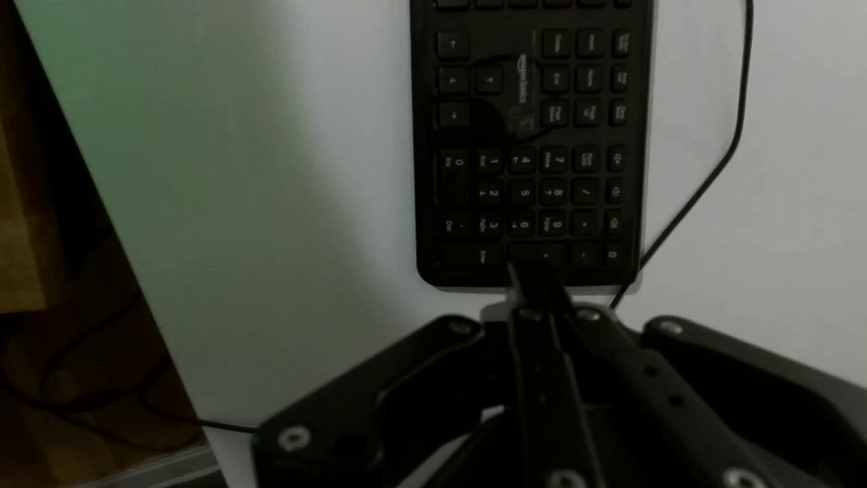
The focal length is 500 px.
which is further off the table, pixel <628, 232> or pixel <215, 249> pixel <628, 232>
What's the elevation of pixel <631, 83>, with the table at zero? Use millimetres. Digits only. 20
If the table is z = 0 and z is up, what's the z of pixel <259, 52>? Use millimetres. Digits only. 0
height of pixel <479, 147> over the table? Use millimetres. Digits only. 15
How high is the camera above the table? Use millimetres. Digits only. 308
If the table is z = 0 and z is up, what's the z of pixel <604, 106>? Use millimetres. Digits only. 20
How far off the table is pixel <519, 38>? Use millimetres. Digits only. 16
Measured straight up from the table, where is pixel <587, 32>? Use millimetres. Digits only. 20
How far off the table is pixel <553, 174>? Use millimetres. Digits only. 19
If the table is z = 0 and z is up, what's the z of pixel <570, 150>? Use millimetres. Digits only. 19
